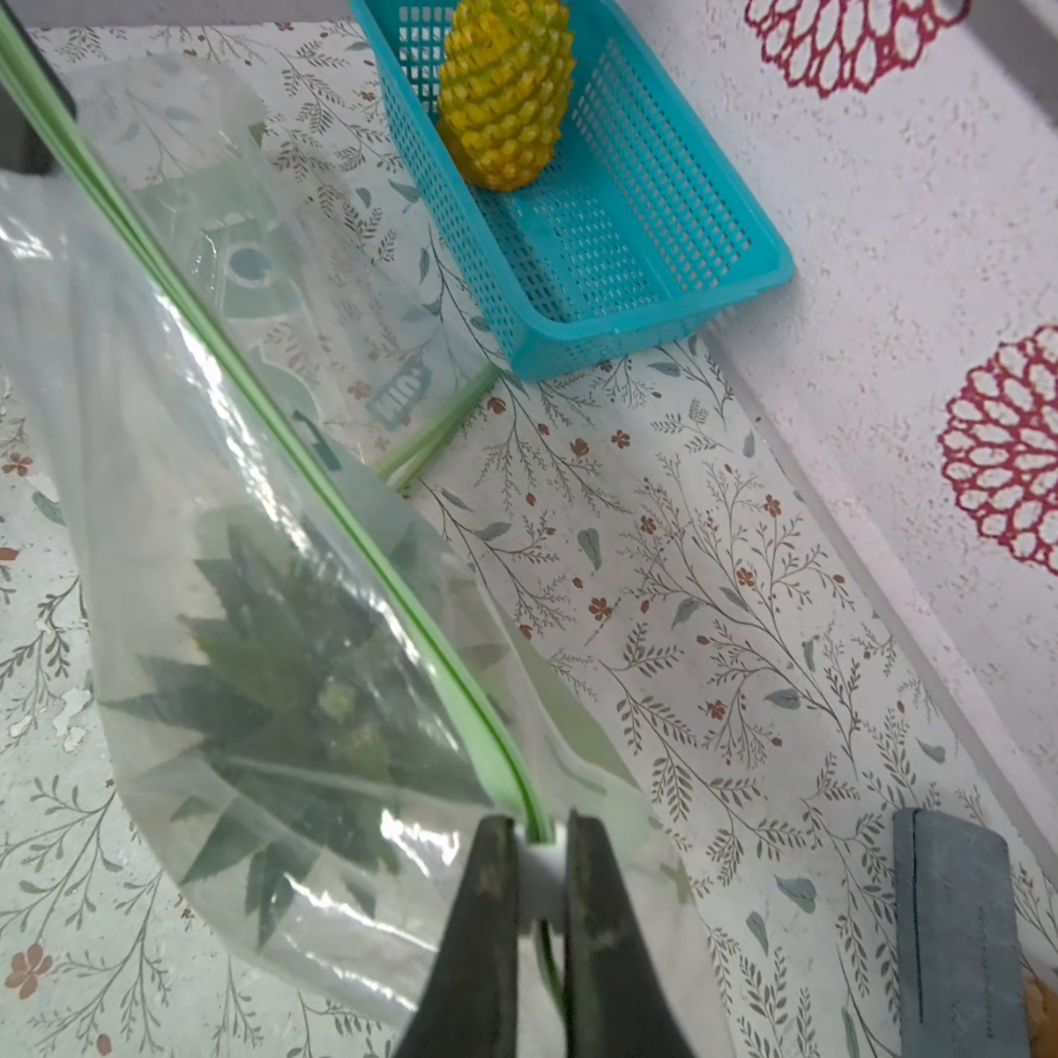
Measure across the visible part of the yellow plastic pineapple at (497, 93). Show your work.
True size ≈ 10.9 cm
Edge pixels: (441, 92), (568, 96)
Size in pixels = √((568 − 441)² + (96 − 92)²) = 127 px
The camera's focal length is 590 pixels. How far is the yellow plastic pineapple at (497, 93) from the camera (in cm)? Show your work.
Distance from the camera = focal length × true size / size in pixels = 590 × 10.9 / 127 = 50.6 cm
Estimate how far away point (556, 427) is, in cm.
49.4
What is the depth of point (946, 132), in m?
0.405
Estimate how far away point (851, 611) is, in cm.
50.6
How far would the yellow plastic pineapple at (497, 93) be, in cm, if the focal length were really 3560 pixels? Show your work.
Distance from the camera = focal length × true size / size in pixels = 3560 × 10.9 / 127 = 305.5 cm
